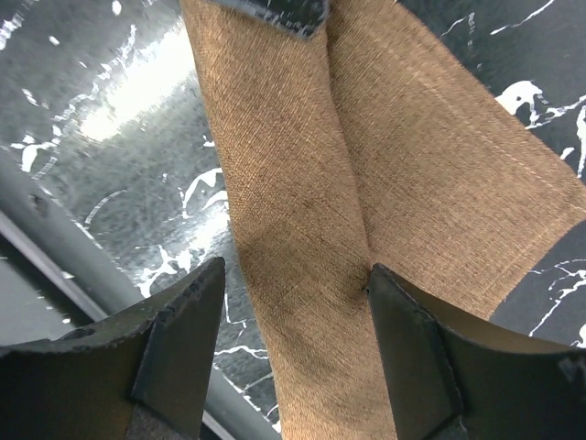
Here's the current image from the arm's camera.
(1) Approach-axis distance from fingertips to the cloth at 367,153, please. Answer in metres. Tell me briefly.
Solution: Estimated 0.044 m.
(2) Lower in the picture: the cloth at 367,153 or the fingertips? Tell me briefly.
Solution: The fingertips are lower in the picture.
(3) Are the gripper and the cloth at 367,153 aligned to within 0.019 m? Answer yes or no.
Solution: No
